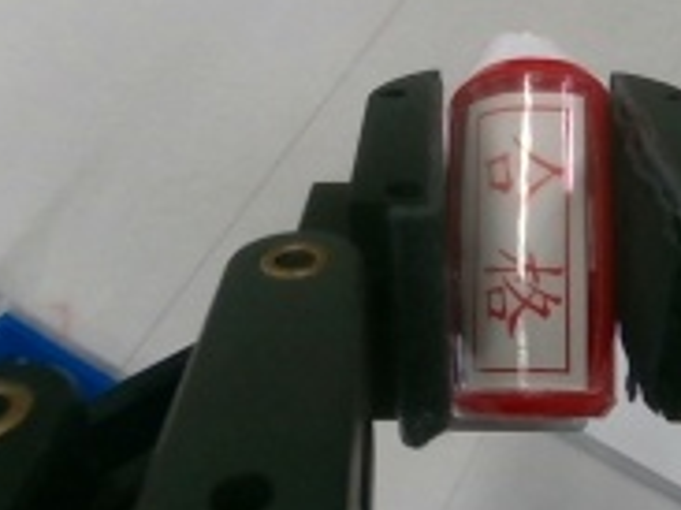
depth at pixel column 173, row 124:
255 millimeters.
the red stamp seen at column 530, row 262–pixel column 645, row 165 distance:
19 millimeters.
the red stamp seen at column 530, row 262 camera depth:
100 millimeters.
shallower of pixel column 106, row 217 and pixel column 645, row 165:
Pixel column 645, row 165.
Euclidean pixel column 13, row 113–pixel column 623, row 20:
197 millimeters.
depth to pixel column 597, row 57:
258 millimeters.
